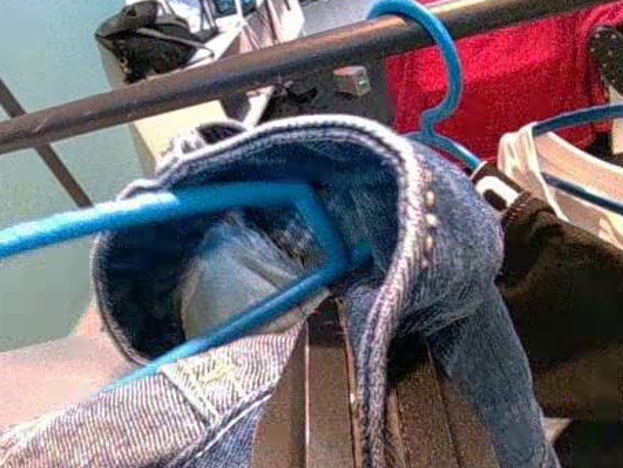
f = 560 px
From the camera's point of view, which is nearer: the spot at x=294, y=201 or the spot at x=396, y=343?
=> spot at x=396, y=343
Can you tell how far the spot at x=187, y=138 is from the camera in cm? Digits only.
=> 12.8
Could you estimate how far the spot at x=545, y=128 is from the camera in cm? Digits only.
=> 38.2
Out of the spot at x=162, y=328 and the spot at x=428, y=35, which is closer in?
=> spot at x=162, y=328
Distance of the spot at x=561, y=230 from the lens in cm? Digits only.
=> 26.6
